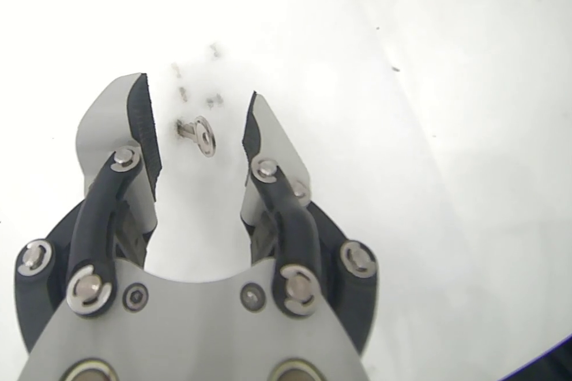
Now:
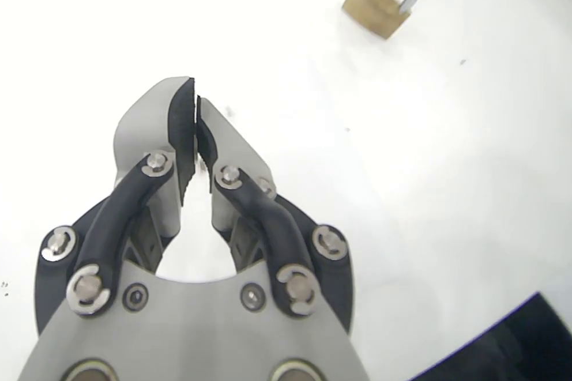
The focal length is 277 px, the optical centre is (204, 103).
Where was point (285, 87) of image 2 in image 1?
[297, 13]
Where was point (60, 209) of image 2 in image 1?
[8, 194]
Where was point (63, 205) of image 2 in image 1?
[12, 189]
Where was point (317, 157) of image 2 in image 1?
[345, 116]
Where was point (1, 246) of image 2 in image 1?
out of view
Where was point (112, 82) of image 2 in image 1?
[55, 25]
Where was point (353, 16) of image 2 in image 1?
out of view
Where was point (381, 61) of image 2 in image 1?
out of view
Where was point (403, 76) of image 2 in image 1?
out of view
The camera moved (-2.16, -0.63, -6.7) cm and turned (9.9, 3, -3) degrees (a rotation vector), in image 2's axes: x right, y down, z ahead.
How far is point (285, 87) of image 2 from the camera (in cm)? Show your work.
In image 1: (297, 13)
Lens distortion: small
With the camera's turn undone = (297, 13) rotated by (-9.9, -3, 3) degrees = (281, 69)
Parallax in y = 69 - 87 = -18 px
Pixels from centre = 69 - 103 = -34 px
Depth = (focal length * move down - pixels from centre * move ahead) / parallax = (277 * (-0.63) - (-34) * (-6.7)) / (-18) = (-174.51 - 227.8) / (-18) = -402.31 / (-18) = 22.4 cm
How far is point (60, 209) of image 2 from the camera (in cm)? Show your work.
In image 1: (8, 194)
Lens distortion: too large to triangulate
Depth: about 22.3 cm
